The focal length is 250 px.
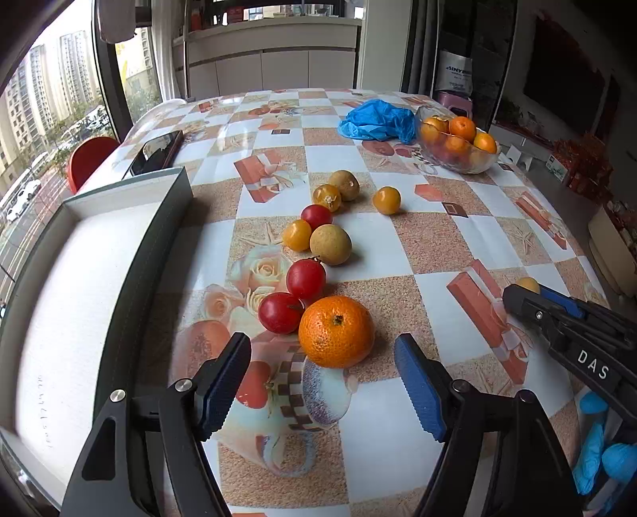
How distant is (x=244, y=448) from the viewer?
97 mm

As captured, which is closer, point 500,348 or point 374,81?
point 500,348

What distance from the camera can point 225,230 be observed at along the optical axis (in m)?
0.184

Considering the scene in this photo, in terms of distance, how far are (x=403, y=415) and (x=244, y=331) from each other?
4.01 inches

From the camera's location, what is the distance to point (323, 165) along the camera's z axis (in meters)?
0.245

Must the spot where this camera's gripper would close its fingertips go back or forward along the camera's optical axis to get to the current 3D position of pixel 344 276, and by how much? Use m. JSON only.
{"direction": "forward", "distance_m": 0.032}

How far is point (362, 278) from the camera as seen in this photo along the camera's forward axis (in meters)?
0.162

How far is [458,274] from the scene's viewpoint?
0.544ft

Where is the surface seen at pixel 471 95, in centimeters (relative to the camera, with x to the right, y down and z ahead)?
(107.7, -126.2, 116.8)

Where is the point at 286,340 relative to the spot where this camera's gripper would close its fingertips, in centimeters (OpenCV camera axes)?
(-2.0, 0.5, 0.5)

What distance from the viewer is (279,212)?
0.649ft

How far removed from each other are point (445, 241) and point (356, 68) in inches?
62.37

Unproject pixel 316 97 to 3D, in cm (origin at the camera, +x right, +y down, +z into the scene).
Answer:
(-1.1, -38.0, 43.7)

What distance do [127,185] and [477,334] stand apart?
0.340 m

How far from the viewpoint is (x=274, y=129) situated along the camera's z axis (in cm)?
31.1

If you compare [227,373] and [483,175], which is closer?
[227,373]

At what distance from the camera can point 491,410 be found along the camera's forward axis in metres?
0.057

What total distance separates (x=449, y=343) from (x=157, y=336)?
0.609 ft

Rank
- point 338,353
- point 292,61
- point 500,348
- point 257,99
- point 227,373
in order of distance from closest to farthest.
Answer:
point 227,373
point 338,353
point 500,348
point 257,99
point 292,61

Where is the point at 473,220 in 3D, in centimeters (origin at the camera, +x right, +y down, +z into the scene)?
(15.1, -5.1, 20.6)

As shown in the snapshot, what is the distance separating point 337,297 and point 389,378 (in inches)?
2.13

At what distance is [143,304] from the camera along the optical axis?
12.9 centimetres

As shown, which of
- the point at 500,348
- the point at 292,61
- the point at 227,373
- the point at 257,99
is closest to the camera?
the point at 227,373

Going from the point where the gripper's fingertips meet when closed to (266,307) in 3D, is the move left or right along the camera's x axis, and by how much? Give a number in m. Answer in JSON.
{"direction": "left", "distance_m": 0.029}

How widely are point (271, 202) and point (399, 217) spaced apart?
0.111 m

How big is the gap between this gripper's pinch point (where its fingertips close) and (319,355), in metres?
0.021

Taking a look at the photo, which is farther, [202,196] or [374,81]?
[374,81]
